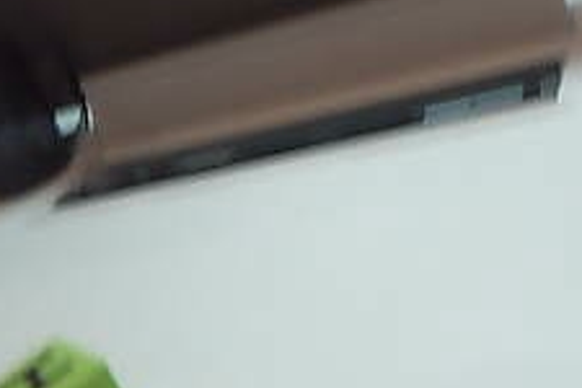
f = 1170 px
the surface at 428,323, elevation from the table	0cm
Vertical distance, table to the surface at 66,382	5cm
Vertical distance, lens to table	29cm
